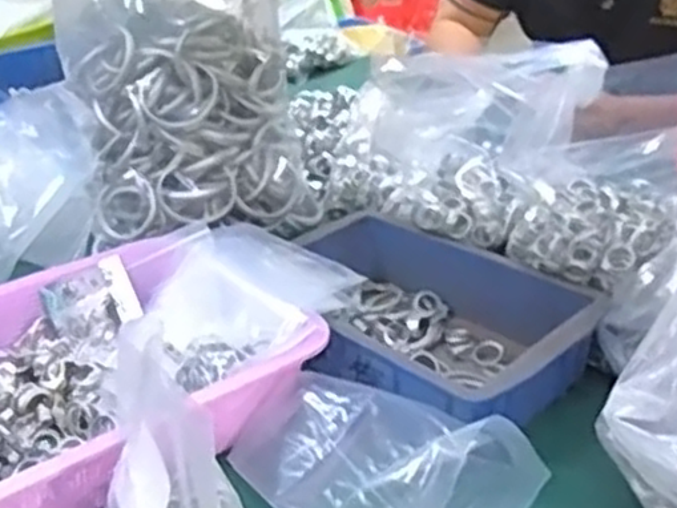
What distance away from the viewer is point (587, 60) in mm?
776

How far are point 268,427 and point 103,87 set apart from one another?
0.375m

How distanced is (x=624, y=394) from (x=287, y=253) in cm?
30.4

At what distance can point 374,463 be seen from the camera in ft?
1.750

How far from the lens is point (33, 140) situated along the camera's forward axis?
0.958m

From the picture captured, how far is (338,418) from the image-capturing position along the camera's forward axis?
0.567m

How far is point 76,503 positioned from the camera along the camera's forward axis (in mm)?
523

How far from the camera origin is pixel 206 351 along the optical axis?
2.036 ft

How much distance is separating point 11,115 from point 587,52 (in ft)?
2.007

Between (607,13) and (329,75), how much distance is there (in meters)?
0.418

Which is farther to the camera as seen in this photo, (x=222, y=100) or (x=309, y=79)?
(x=309, y=79)

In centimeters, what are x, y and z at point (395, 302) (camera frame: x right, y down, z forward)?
(4.8, 4.2, 76.2)

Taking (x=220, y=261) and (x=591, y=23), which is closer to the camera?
(x=220, y=261)

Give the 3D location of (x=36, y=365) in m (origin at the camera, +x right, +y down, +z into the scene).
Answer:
(-0.224, 0.083, 0.629)

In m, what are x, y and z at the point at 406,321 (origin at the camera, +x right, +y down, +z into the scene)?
(0.055, 0.056, 0.737)

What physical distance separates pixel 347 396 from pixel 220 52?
1.122 feet

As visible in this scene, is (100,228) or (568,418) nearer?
(568,418)

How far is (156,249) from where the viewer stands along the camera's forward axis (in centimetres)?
71.5

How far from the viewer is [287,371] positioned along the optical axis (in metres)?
0.599

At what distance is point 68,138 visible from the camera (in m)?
0.966

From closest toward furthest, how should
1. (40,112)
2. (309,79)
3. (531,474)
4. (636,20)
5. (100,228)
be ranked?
(531,474), (100,228), (40,112), (636,20), (309,79)

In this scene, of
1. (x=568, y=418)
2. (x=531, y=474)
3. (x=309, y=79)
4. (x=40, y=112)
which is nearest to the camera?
(x=531, y=474)

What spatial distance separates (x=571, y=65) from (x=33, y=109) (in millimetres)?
578
